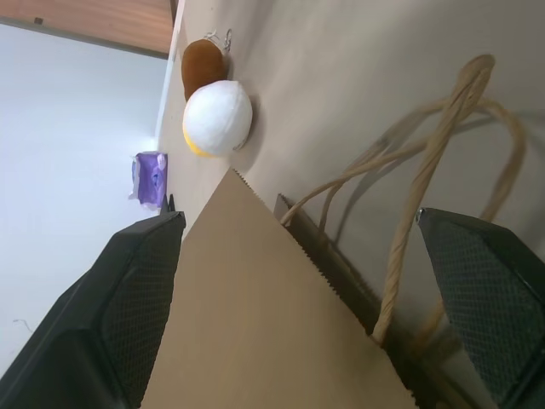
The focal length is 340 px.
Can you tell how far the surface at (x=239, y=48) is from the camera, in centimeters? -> Around 34.1 cm.
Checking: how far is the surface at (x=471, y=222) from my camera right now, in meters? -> It's 0.081 m away.
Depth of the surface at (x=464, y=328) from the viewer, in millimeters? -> The surface at (x=464, y=328) sits about 79 mm away.
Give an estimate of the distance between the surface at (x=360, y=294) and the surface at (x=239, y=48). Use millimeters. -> Roughly 281 mm.
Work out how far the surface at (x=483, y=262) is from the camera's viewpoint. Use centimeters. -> It's 7.1 cm away.
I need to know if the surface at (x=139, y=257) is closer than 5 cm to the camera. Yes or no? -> No.
